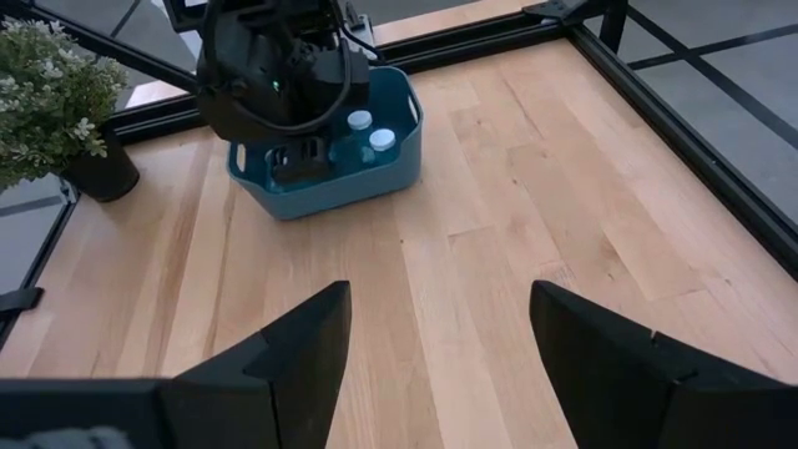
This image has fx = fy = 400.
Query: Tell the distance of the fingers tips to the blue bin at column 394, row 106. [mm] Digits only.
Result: 413
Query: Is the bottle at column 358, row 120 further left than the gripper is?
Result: Yes.
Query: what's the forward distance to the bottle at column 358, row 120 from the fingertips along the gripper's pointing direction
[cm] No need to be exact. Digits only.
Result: 36
